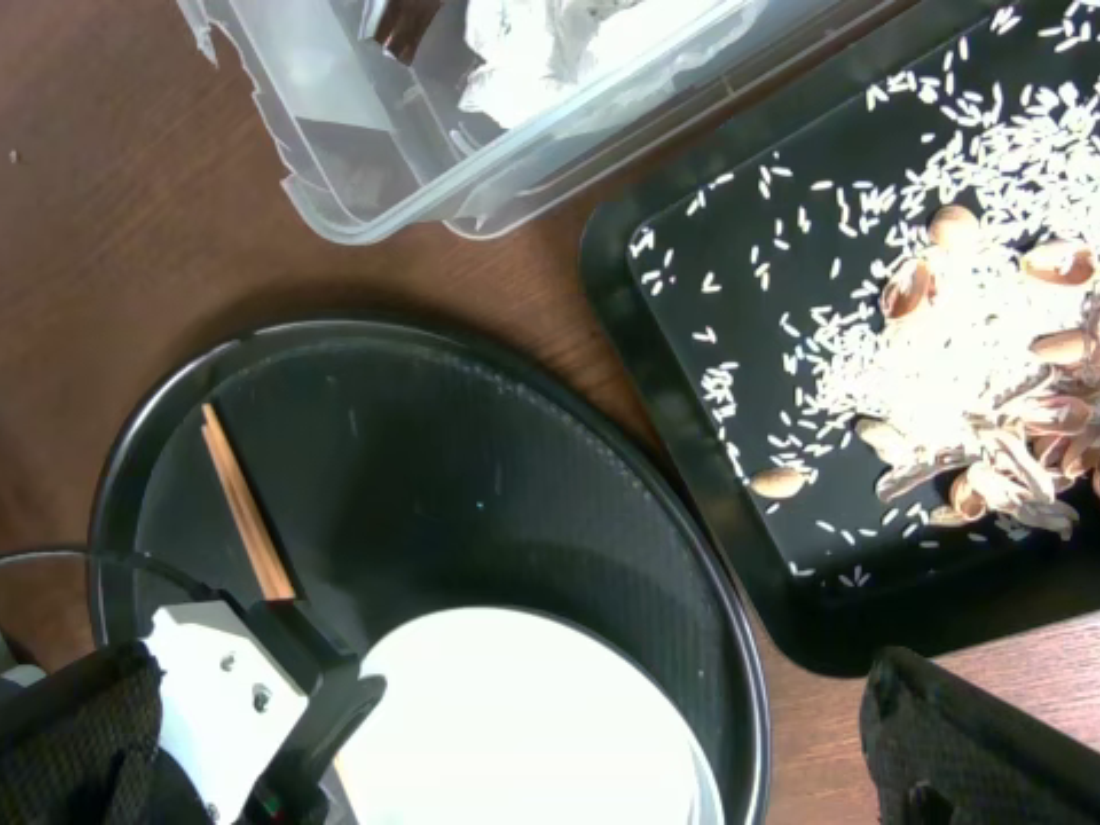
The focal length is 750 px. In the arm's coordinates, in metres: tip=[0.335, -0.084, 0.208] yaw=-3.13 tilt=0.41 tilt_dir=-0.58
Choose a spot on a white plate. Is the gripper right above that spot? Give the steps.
White plate: at (521, 732)
Spot straight below the gripper: (695, 397)
Offset right in the image ≈ -0.072 m
Offset up in the image ≈ -0.165 m
Image right, in the arm's axes = (cos(yaw), sin(yaw)) = (cos(-3.13), sin(-3.13)) = (-1.000, -0.012)
Image up, in the arm's axes = (-sin(yaw), cos(yaw)) = (0.012, -1.000)
Move = offset right * image right + offset up * image up = -0.072 * (-1.000, -0.012) + (-0.165) * (0.012, -1.000) = (0.070, 0.166) m
New position = tip + move = (0.335, -0.084) + (0.070, 0.166) = (0.405, 0.082) m
Distance to move = sqrt(0.070^2 + 0.166^2) = 0.180 m
Lined up (within 0.02 m)? 0.180 >= 0.02, so no
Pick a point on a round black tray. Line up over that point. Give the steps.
Round black tray: at (454, 491)
Spot straight below the gripper: (695, 397)
Offset right in the image ≈ -0.105 m
Offset up in the image ≈ -0.051 m
Image right, in the arm's axes = (cos(yaw), sin(yaw)) = (cos(-3.13), sin(-3.13)) = (-1.000, -0.012)
Image up, in the arm's axes = (-sin(yaw), cos(yaw)) = (0.012, -1.000)
Move = offset right * image right + offset up * image up = -0.105 * (-1.000, -0.012) + (-0.051) * (0.012, -1.000) = (0.104, 0.052) m
New position = tip + move = (0.335, -0.084) + (0.104, 0.052) = (0.439, -0.032) m
Distance to move = sqrt(0.104^2 + 0.052^2) = 0.116 m
Lined up before moving (within 0.02 m)? 0.116 >= 0.02, so no
